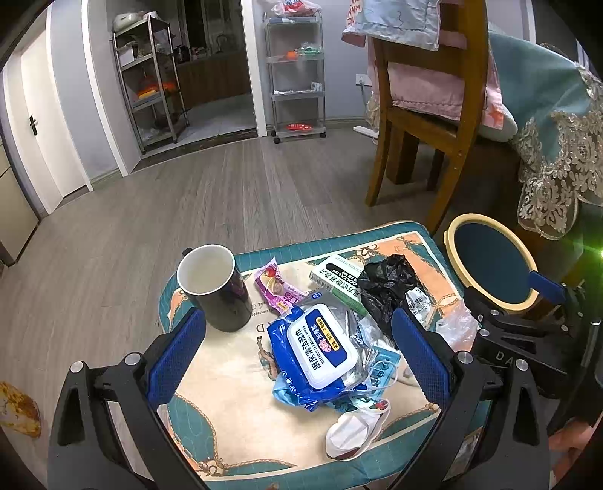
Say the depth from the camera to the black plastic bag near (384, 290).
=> approx. 28.6 centimetres
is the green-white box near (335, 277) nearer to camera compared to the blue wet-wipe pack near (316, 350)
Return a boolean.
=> false
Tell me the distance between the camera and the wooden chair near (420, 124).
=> approx. 50.2 centimetres
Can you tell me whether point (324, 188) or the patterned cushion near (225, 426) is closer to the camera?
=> the patterned cushion near (225, 426)
